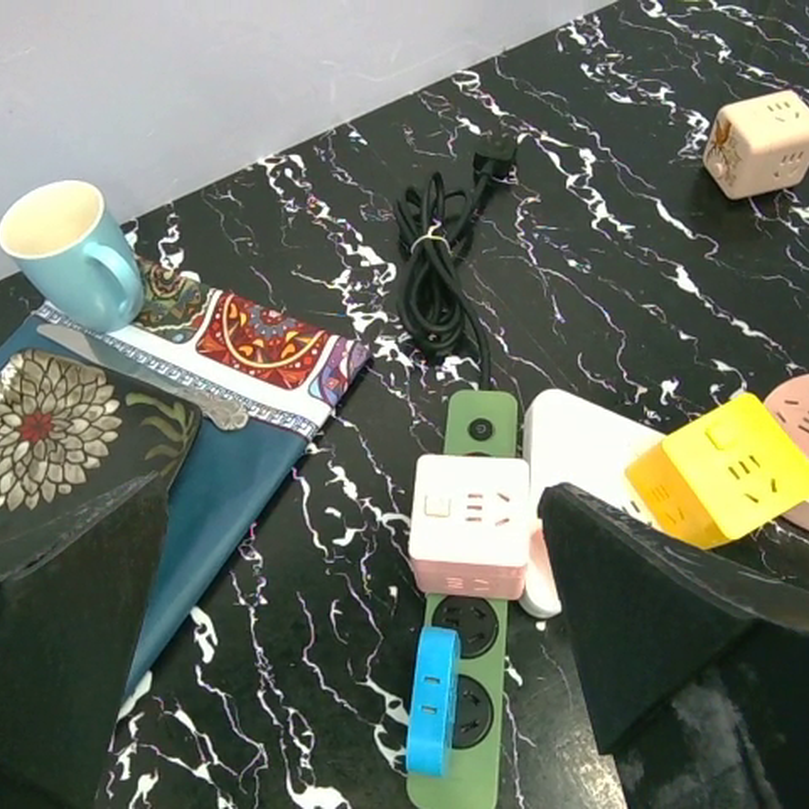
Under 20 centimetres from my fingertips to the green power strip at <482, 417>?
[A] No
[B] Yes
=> A
